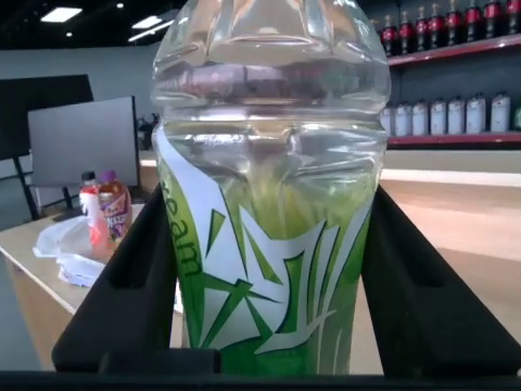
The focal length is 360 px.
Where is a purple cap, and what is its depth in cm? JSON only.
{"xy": [107, 177], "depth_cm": 74.0}
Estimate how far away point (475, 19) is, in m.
1.669
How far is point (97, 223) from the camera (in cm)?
83.3
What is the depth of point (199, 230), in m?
0.091
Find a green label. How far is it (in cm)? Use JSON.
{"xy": [269, 234], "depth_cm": 8.6}
